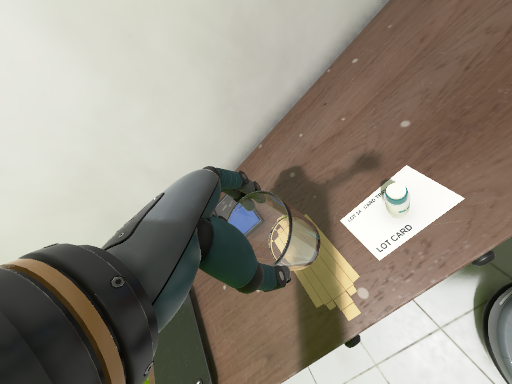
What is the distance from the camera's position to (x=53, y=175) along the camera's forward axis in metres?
0.350

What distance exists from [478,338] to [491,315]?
0.179m

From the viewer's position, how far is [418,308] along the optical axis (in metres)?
0.765

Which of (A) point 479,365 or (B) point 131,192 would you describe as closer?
(B) point 131,192

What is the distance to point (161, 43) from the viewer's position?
29.9cm

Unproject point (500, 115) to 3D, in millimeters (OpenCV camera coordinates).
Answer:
(312, -98, 235)

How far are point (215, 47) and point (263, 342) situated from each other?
52.6 centimetres

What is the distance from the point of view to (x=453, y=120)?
262mm

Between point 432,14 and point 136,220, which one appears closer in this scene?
point 136,220

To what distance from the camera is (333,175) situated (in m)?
0.340

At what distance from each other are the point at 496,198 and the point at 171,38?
0.498m

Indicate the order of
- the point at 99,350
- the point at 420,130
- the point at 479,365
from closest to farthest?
the point at 99,350 < the point at 420,130 < the point at 479,365

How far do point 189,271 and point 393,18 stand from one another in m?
0.581

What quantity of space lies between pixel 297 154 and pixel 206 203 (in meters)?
0.335

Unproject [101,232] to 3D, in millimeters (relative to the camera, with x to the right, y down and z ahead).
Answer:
(-400, 105, 476)

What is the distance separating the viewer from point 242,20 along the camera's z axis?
1.066 feet

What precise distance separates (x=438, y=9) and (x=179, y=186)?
21.20 inches

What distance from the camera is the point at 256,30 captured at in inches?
13.51

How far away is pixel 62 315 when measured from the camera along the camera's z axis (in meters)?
0.043

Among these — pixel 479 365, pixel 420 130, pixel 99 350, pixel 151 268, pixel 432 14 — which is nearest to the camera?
pixel 99 350

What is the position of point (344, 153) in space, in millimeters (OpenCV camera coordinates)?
(165, -72, 342)

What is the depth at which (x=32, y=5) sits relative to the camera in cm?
22.7

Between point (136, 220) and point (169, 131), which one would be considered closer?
point (136, 220)
